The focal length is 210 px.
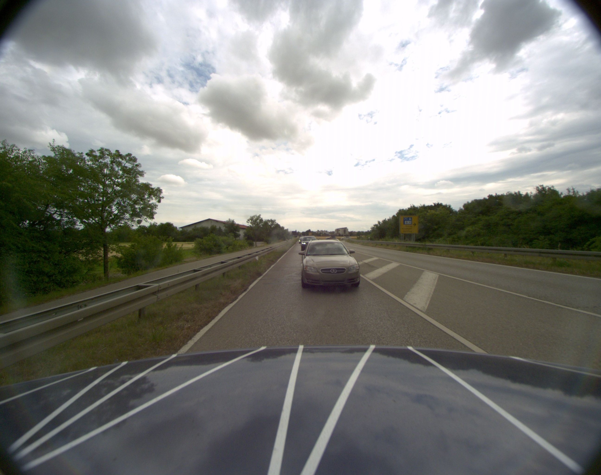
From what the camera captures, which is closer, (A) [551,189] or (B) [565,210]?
(B) [565,210]

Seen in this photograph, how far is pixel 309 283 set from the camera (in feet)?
19.0

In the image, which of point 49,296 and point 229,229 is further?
point 229,229

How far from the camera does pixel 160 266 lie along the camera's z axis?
1317 centimetres

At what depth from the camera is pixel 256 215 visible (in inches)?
1728

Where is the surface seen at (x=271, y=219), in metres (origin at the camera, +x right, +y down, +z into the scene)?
(-11.27, -7.50, 78.87)

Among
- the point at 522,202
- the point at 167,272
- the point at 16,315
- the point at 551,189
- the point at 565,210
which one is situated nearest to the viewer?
the point at 16,315

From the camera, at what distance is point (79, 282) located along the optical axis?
799 cm

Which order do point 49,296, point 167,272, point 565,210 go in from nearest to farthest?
point 49,296
point 167,272
point 565,210

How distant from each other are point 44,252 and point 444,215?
37748 mm

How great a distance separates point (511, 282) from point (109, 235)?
51.8 feet

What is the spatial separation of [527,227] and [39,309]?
96.1 ft

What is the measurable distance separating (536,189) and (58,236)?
3677 cm

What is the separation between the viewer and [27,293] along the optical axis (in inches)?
252

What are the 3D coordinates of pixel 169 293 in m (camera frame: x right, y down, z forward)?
(-2.51, 1.01, 4.02)

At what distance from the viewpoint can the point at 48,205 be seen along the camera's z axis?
641 centimetres

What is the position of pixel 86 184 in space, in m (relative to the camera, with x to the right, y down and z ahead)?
(-8.32, -2.13, 8.16)

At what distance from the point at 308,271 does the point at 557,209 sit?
22595mm

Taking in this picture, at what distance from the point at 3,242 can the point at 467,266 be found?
54.5 feet

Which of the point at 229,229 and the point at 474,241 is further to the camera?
the point at 229,229

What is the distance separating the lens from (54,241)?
7.20 meters

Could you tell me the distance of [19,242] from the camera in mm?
5661

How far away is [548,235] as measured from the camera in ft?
56.8
